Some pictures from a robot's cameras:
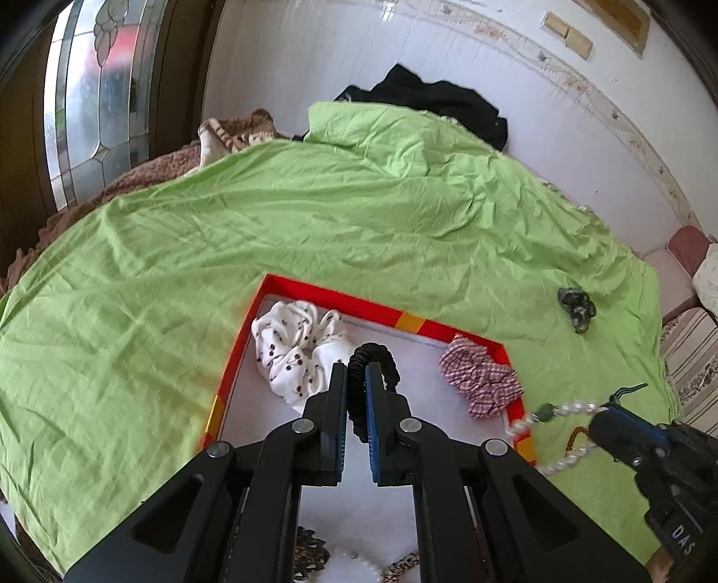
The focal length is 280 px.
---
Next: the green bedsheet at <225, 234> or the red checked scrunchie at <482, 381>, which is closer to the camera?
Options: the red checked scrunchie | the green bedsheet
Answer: the red checked scrunchie
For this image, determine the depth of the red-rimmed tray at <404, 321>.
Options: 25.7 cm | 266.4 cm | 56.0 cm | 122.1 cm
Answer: 25.7 cm
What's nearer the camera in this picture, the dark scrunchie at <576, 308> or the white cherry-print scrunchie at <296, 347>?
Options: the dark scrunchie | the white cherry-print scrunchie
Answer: the white cherry-print scrunchie
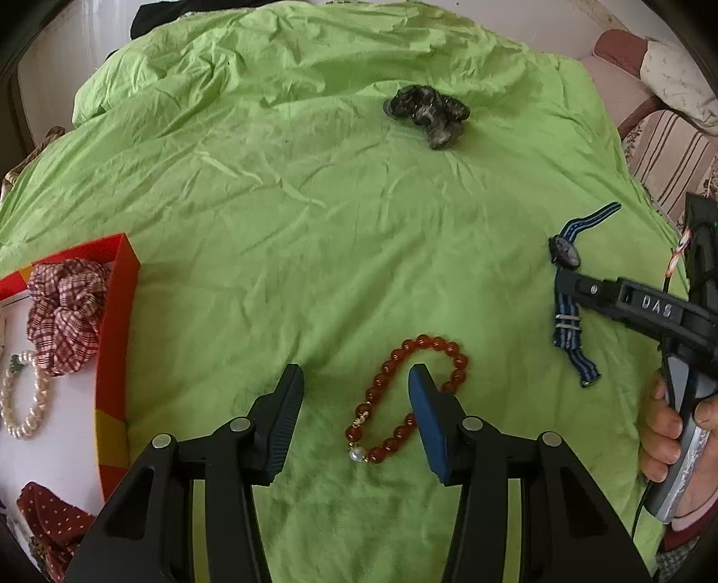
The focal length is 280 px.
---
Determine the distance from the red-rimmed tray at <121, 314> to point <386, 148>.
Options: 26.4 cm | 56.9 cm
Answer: 26.4 cm
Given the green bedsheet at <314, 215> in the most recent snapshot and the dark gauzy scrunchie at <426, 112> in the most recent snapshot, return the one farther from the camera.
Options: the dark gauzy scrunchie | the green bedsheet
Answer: the dark gauzy scrunchie
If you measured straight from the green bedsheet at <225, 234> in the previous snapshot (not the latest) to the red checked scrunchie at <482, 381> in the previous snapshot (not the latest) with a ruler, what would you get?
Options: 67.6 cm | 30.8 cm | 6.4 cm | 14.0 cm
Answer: 30.8 cm
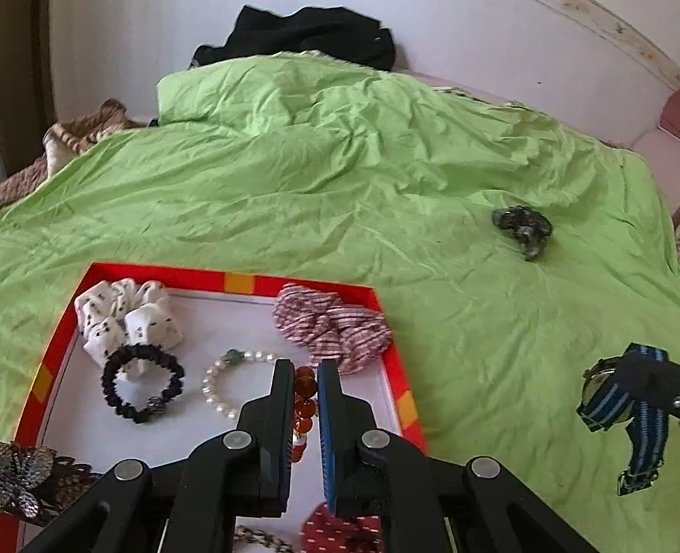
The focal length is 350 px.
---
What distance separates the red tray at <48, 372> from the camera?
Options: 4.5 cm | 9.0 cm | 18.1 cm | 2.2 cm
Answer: 18.1 cm
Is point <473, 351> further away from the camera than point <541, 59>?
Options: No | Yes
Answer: No
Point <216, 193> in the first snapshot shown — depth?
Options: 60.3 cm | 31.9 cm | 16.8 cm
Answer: 31.9 cm
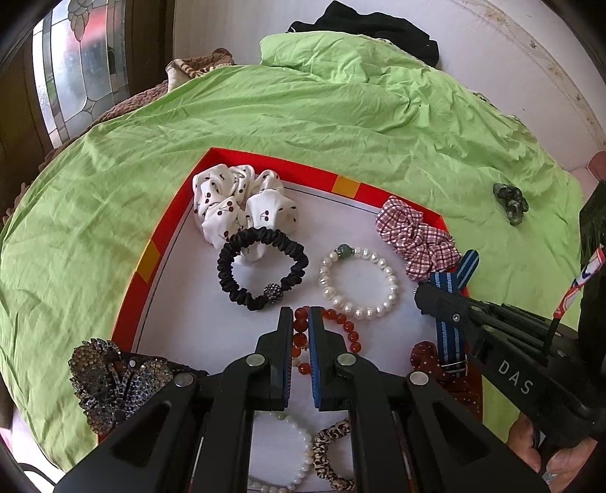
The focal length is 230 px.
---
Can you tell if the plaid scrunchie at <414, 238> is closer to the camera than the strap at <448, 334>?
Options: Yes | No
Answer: No
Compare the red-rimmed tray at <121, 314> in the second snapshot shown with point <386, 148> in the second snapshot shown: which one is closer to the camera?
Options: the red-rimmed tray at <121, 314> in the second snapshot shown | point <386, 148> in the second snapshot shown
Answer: the red-rimmed tray at <121, 314> in the second snapshot shown
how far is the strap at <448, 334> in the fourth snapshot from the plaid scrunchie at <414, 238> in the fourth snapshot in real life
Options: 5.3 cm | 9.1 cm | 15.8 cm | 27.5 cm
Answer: 9.1 cm
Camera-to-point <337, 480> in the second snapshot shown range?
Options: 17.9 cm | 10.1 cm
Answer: 10.1 cm
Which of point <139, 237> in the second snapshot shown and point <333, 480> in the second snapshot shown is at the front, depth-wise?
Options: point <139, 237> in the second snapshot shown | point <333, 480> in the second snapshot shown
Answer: point <333, 480> in the second snapshot shown
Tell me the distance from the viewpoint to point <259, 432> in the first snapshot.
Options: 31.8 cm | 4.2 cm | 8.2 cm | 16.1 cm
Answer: 16.1 cm
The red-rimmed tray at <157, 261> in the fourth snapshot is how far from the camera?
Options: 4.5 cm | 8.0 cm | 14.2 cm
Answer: 14.2 cm
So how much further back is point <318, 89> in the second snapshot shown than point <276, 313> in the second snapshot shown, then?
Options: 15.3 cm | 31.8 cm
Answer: 15.3 cm
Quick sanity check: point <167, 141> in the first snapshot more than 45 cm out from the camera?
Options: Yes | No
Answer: Yes
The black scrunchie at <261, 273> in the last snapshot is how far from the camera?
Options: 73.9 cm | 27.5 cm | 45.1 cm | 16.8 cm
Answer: 16.8 cm
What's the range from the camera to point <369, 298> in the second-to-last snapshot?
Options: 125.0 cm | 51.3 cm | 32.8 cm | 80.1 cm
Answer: 32.8 cm
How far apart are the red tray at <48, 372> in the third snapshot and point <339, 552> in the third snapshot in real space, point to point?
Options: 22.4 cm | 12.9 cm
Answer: 22.4 cm
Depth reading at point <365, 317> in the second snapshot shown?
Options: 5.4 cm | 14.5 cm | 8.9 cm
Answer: 14.5 cm
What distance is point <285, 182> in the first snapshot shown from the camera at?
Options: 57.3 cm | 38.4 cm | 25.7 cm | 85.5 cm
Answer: 38.4 cm
